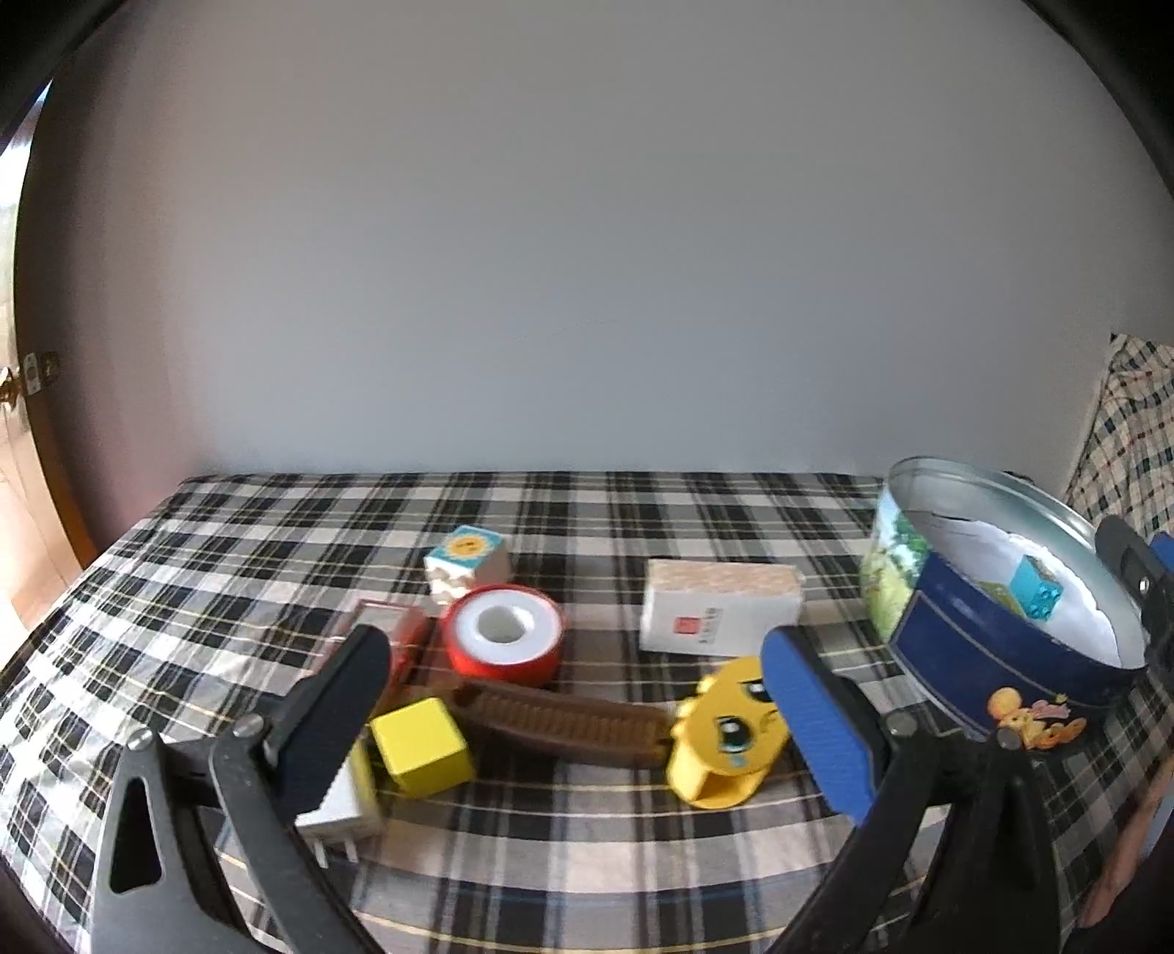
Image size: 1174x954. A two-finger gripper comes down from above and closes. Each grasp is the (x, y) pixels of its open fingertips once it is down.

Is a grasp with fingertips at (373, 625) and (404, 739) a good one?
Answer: No

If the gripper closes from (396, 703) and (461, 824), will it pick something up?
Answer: Yes

